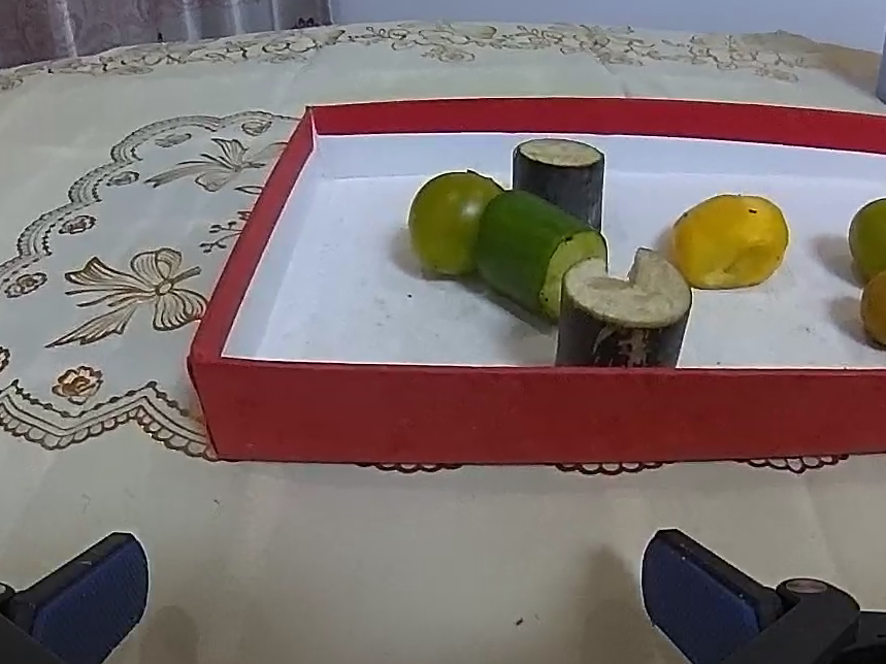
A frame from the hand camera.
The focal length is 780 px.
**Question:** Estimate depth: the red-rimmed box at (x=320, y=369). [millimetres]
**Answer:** 180 millimetres.

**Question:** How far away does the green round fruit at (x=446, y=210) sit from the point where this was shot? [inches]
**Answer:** 9.8 inches.

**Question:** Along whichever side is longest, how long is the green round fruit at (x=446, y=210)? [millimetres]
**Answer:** 37 millimetres.

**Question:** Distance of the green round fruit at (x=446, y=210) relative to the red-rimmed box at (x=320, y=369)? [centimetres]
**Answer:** 9.2 centimetres.

